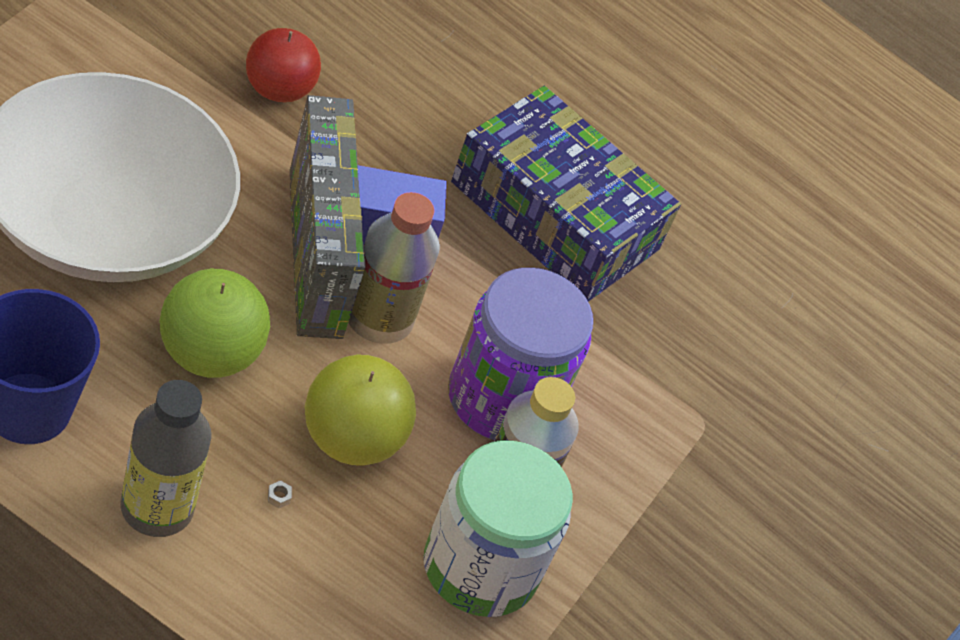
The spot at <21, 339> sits 1.46 metres from the camera.
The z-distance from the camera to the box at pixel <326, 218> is 1.53 metres.
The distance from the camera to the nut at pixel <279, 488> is 1.48 metres.
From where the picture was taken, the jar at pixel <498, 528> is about 1.38 metres away.
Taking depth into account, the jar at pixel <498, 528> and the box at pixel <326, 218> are 0.29 metres apart.
